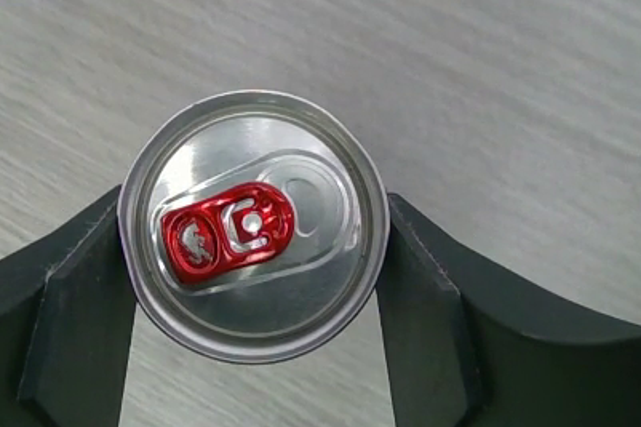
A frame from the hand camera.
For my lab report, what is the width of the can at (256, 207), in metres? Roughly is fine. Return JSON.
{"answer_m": 0.05}

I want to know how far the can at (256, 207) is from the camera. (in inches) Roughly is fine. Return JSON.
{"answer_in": 5}

